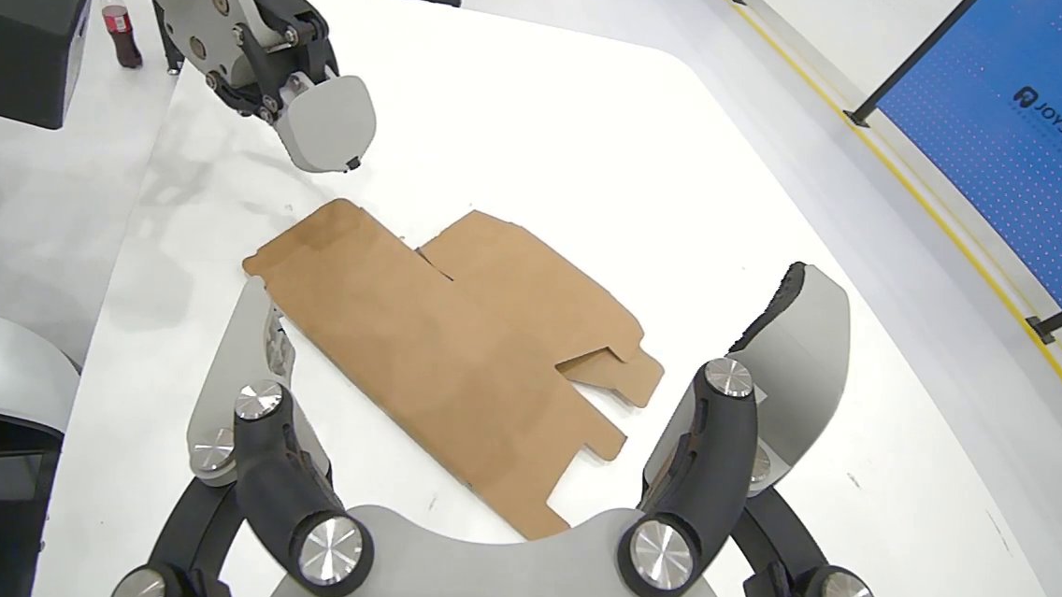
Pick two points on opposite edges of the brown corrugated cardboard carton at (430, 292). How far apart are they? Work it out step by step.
Actual size ≈ 24.1 cm
Opposite edges: (331, 202), (612, 458)
Size in pixels = sqrt((612 - 331)^2 + (458 - 202)^2) = 380 px
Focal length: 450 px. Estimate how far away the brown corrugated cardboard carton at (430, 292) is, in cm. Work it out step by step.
Distance from the camera = focal length * actual size / size in pixels = 450 * 24.1 / 380 = 28.5 cm
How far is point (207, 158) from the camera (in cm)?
30.6
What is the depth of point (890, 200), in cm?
203.8
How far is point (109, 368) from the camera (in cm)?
21.9
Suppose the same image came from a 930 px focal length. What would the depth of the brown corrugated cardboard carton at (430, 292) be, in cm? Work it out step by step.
Distance from the camera = focal length * actual size / size in pixels = 930 * 24.1 / 380 = 59.0 cm
